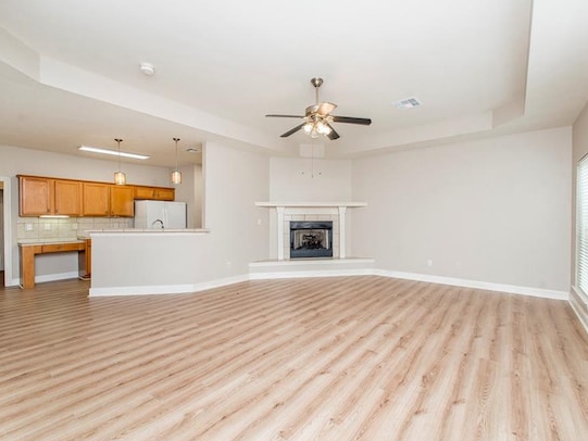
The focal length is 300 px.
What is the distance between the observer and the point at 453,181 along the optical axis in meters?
5.58

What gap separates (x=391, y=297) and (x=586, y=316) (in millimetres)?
2198

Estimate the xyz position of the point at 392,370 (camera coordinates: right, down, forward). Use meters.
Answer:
(0.79, 1.20, 2.43)

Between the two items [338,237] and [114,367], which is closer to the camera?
[114,367]

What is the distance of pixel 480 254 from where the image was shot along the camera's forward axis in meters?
5.29

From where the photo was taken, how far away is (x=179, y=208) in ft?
24.4

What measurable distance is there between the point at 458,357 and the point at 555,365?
75 centimetres

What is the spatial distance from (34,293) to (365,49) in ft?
20.4

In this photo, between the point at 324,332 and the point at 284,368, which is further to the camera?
the point at 324,332

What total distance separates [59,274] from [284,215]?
4957 mm

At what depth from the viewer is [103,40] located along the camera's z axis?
2799 millimetres

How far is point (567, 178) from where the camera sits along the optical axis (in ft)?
14.8

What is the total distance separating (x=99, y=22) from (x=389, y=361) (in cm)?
377

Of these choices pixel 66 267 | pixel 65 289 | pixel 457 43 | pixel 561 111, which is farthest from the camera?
pixel 66 267

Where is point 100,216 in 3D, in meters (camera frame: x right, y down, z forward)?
(-4.45, -0.09, 7.00)

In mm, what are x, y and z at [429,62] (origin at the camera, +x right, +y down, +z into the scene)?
(1434, -1668, 3191)

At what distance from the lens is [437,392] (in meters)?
2.12

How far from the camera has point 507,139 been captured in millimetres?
5017

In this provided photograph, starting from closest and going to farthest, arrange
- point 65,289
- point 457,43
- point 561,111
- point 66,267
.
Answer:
point 457,43
point 561,111
point 65,289
point 66,267

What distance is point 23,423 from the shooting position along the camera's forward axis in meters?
1.82

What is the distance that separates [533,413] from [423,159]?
4.80 metres

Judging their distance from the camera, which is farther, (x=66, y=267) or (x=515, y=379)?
(x=66, y=267)

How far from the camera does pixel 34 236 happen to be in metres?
6.16
